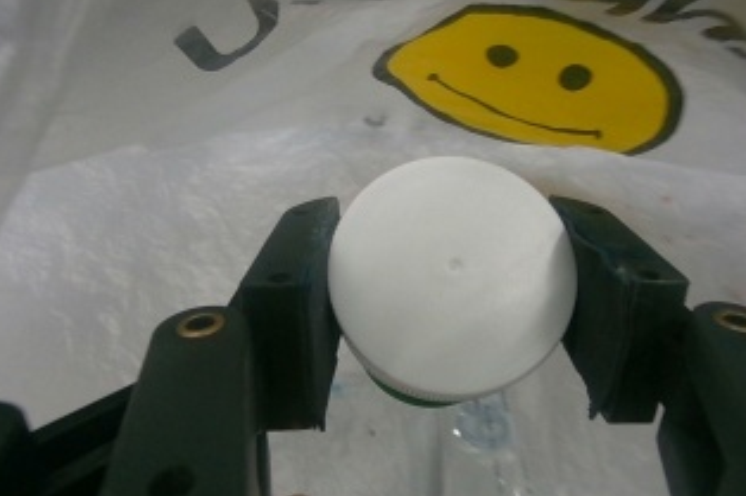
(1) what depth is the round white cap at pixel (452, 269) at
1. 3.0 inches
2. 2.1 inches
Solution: 1.
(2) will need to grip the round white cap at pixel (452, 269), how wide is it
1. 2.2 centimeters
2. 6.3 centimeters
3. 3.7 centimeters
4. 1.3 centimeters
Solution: 3.
